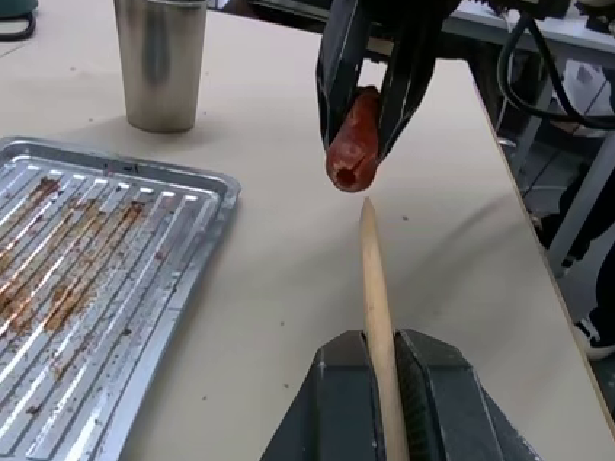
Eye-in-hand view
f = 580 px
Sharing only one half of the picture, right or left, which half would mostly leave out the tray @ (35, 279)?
right
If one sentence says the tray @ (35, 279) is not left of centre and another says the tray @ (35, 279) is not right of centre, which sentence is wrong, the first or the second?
the first
